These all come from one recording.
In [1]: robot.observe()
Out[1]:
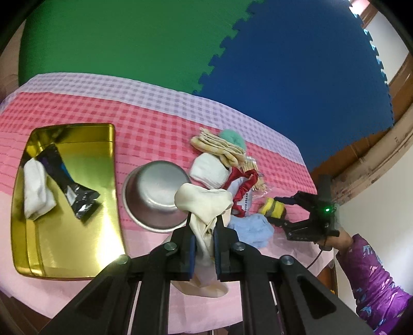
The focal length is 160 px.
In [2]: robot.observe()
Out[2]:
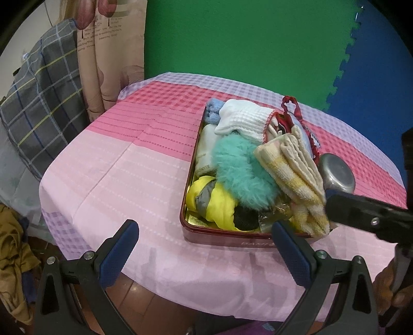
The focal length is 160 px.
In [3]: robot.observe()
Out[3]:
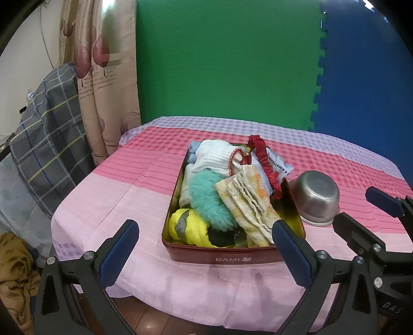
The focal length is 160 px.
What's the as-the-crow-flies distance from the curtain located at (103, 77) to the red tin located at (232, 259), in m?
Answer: Approximately 0.646m
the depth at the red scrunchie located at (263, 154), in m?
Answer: Approximately 0.247m
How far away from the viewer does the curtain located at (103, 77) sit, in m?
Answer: Approximately 0.404m
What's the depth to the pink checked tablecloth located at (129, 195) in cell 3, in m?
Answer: Approximately 0.289m
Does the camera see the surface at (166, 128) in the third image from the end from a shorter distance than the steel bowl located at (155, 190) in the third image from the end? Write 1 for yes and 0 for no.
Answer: 0
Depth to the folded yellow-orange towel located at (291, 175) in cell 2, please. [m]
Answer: Approximately 0.126m
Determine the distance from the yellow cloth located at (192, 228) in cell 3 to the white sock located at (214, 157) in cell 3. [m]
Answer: Approximately 0.103m
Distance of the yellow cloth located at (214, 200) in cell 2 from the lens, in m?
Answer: Approximately 0.147m
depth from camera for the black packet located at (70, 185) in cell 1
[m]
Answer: Approximately 0.164m
